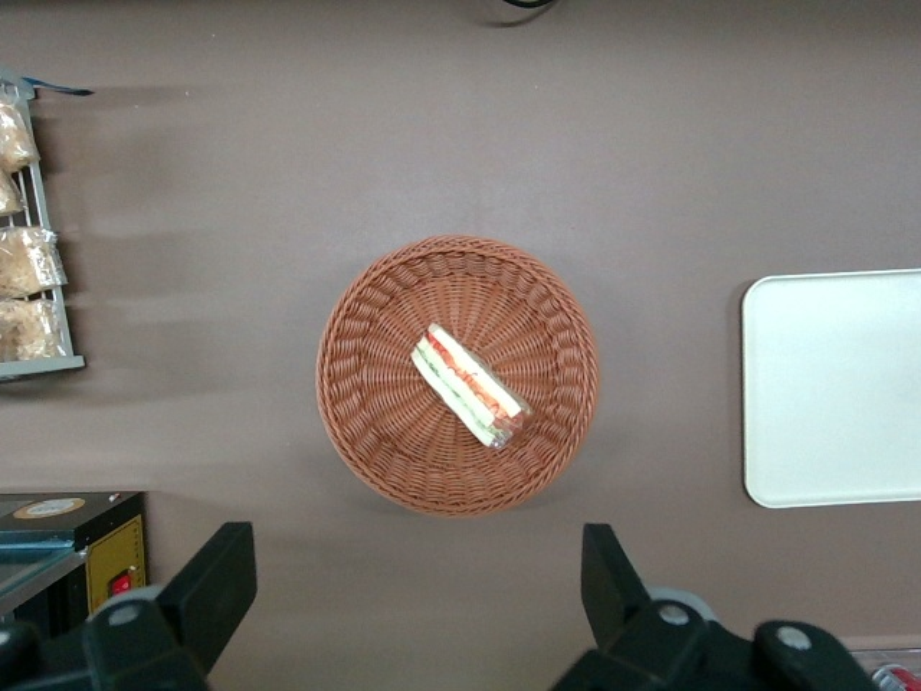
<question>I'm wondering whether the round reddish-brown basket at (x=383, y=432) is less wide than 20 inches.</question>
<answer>yep</answer>
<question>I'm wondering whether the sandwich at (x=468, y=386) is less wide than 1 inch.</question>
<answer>nope</answer>
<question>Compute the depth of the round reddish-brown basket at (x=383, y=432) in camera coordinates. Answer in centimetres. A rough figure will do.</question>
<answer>63 centimetres</answer>
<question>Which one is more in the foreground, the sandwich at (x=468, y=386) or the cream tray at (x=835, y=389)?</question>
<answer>the sandwich</answer>
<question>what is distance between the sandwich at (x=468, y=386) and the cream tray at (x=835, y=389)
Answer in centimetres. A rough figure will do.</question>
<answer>43 centimetres</answer>
